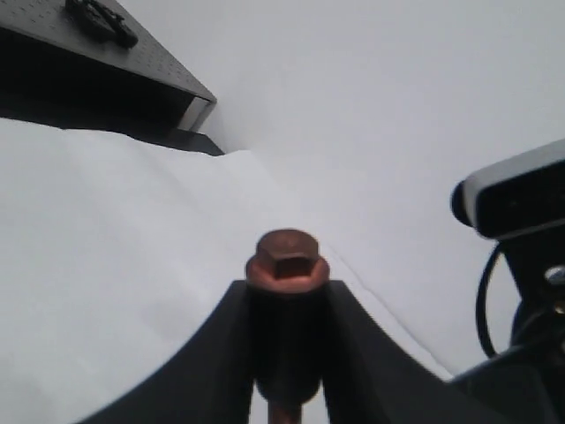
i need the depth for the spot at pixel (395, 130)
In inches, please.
Close to 26.8 inches.
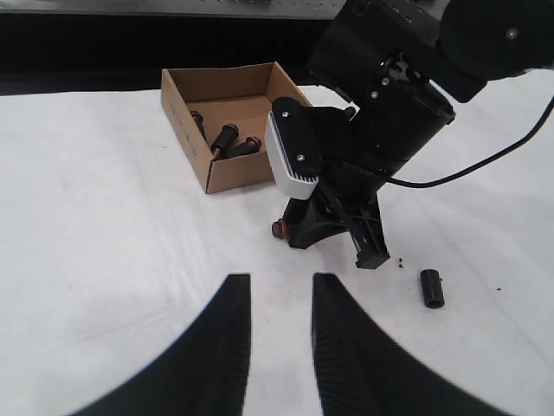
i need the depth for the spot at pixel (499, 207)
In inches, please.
Close to 20.8 inches.
